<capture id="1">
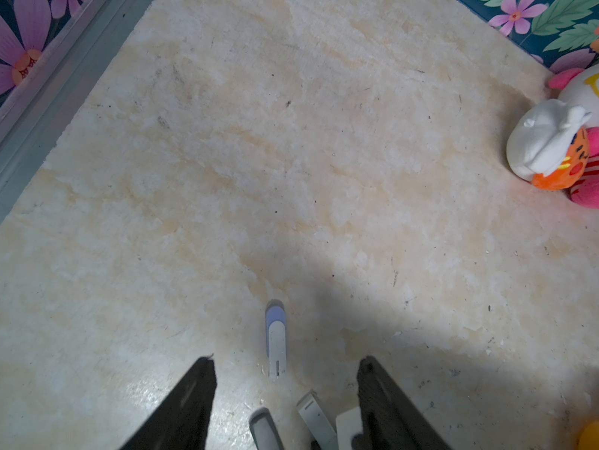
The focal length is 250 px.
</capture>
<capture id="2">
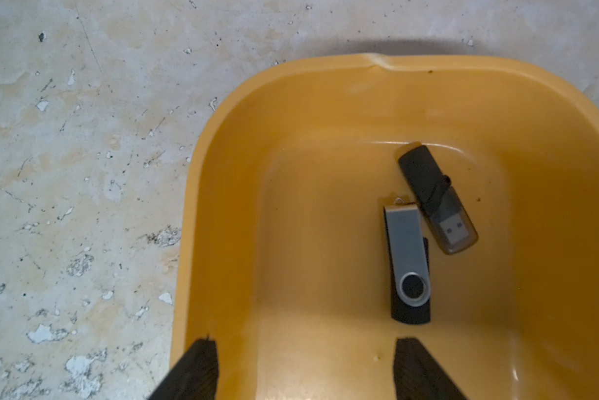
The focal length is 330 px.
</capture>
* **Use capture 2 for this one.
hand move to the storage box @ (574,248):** 4.4 in to the right, 0.0 in up, 1.9 in forward
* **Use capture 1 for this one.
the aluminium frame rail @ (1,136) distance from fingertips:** 12.9 in
